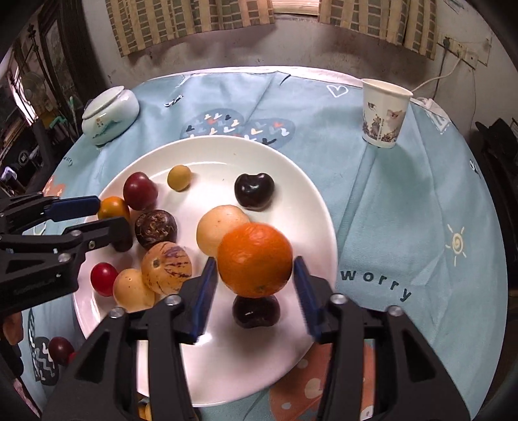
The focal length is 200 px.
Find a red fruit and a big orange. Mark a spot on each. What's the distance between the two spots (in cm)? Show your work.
Red fruit: pixel (139, 190), depth ≈ 17.3 cm
Big orange: pixel (254, 253), depth ≈ 10.2 cm
Difference across the image ≈ 12.3 cm
Depth difference = 17.3 - 10.2 = 7.1 cm
Total distance = sqrt(difference across the image^2 + depth difference^2) = sqrt(12.3^2 + 7.1^2) = 14.2 cm
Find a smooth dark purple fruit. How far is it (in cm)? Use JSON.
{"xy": [251, 313], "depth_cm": 11.6}
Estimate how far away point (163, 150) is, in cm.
20.9
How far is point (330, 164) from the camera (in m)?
0.211
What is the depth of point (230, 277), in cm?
10.5
